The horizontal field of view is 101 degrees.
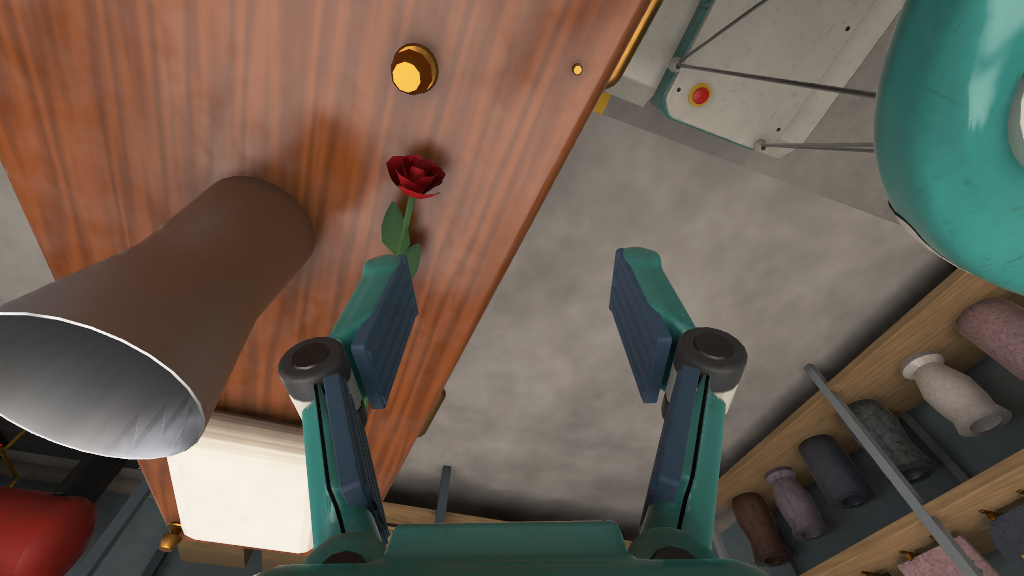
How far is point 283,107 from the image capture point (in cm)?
33.3

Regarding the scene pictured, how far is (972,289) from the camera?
1.308 m

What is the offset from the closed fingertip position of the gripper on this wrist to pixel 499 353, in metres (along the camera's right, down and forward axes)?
(-0.049, 0.252, 1.509)

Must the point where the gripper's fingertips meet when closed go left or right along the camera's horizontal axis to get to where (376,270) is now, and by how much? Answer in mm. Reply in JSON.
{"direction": "left", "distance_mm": 41}

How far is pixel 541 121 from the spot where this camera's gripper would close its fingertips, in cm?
24.8

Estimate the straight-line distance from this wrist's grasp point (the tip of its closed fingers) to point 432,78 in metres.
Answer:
0.249

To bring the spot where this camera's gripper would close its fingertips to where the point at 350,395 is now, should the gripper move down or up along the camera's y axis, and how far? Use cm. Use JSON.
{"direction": "down", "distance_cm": 2.2}

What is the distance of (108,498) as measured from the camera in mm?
2047

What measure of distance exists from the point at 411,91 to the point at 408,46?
40 mm

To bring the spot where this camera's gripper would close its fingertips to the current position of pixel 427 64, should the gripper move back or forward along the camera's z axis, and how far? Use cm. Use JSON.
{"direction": "forward", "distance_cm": 16.0}

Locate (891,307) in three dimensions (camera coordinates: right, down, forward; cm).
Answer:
(137.4, 7.1, 152.6)

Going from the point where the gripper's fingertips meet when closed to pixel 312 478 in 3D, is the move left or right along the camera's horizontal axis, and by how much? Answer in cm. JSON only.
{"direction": "left", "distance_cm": 3.9}

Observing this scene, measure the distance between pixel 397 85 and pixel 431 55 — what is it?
41mm

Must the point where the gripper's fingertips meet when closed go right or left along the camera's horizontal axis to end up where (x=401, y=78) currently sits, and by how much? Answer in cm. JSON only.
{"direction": "left", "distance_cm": 7.5}

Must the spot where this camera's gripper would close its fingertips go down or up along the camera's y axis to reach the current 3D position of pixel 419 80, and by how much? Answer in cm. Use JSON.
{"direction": "up", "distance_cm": 14.5}

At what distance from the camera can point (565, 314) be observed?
153.4 centimetres

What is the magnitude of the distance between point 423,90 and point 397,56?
26 mm

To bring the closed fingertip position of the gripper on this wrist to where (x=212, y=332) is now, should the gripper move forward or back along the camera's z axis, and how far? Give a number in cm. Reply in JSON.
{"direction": "forward", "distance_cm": 12.0}

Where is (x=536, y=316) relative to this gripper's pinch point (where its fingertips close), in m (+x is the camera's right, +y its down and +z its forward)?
(0.089, 0.101, 1.402)

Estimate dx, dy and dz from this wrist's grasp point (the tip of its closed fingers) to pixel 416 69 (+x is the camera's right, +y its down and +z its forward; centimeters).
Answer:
(-6.4, -15.1, 14.8)
